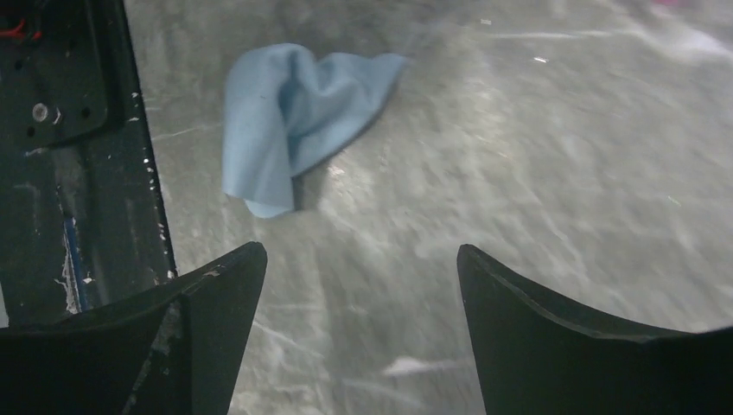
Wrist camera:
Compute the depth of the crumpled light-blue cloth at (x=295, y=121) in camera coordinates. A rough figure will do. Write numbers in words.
Seventeen centimetres
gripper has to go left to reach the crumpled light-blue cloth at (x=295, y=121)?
Yep
